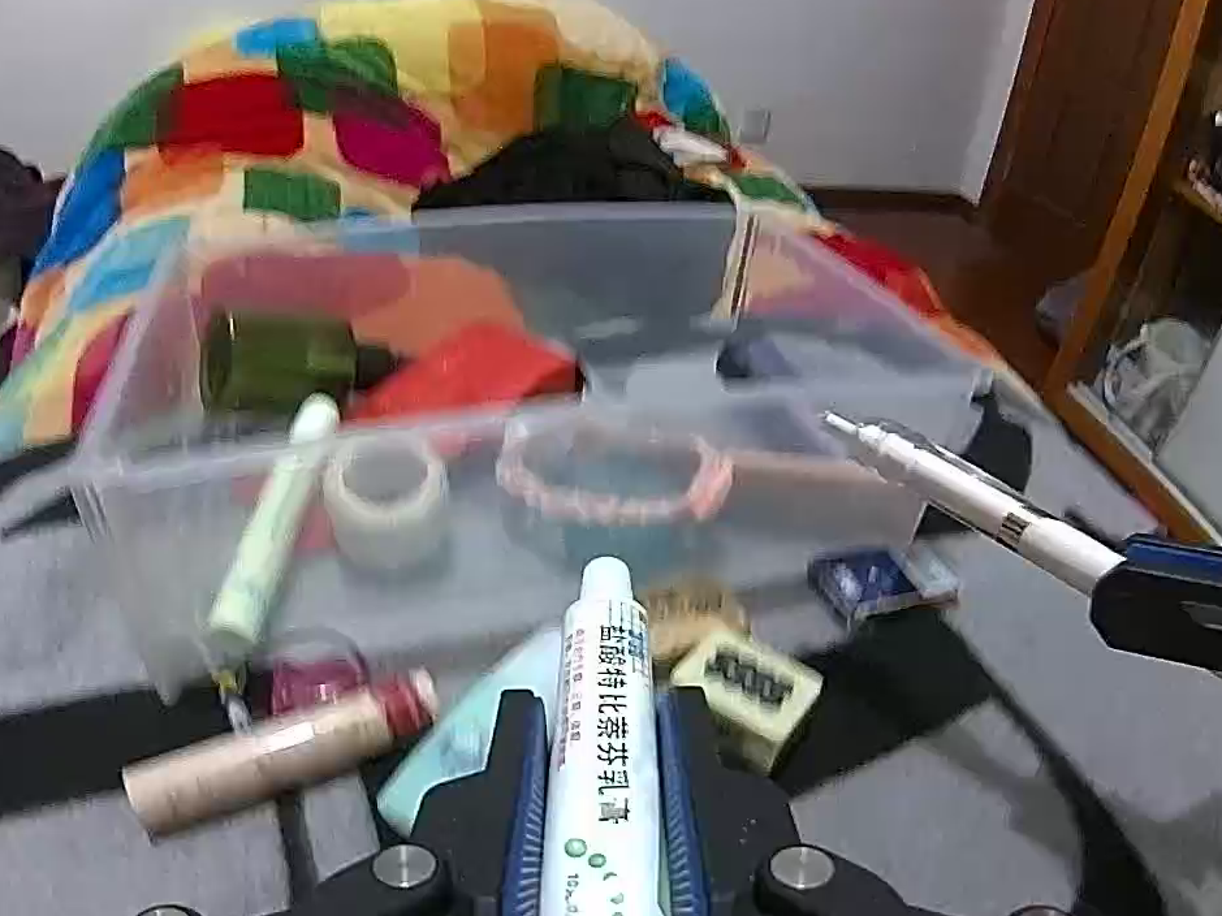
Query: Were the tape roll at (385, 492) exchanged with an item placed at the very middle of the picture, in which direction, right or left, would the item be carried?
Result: Left
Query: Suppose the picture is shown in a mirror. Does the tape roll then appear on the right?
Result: Yes
